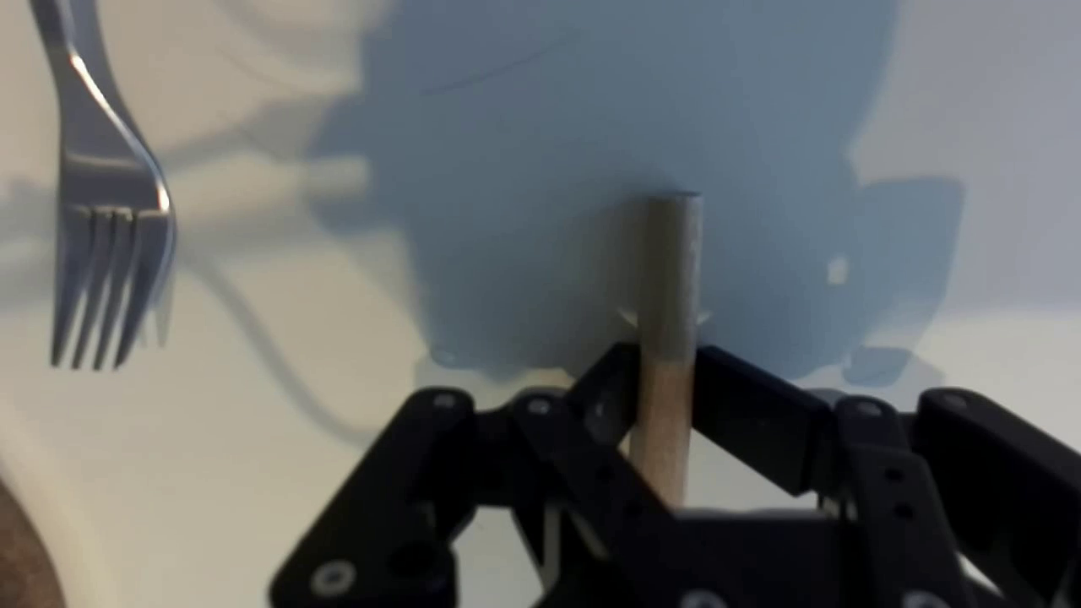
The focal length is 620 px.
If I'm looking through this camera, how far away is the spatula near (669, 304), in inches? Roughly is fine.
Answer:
~6 inches
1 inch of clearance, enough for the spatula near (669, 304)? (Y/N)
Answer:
Y
